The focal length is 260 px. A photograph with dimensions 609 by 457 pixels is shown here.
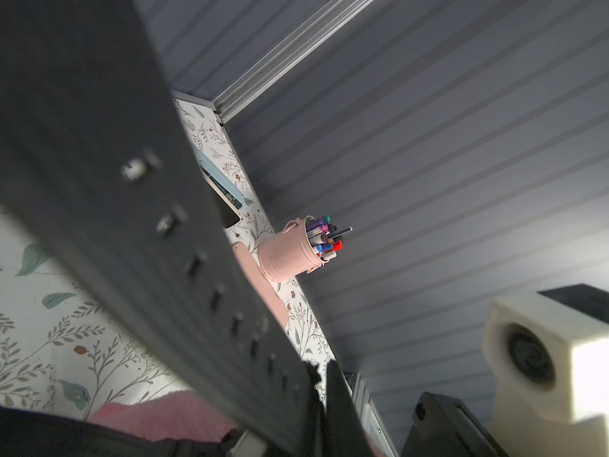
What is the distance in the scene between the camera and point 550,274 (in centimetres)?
47.9

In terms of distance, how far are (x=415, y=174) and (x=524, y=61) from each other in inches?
9.65

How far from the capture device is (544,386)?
3.53 inches

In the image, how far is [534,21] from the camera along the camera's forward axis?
41.5 cm

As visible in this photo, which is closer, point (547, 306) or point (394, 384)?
point (547, 306)

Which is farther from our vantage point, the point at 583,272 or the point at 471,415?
the point at 583,272

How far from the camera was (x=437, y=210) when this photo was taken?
52.6 cm

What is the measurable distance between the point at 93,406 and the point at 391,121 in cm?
58.6

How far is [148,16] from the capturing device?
36.0 cm

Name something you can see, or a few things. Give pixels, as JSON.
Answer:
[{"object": "bendy strap", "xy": [108, 198]}]

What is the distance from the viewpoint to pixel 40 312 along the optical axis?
23.0 centimetres

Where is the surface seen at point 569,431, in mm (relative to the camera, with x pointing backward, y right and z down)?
(-90, 98, 70)

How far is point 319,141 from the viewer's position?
582 mm

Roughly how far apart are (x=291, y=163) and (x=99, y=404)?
504mm

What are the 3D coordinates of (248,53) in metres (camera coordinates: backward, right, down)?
(-0.524, -0.112, -0.332)

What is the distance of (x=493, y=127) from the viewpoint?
0.464 metres

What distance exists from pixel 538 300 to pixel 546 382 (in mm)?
29

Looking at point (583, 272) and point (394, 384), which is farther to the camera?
point (394, 384)
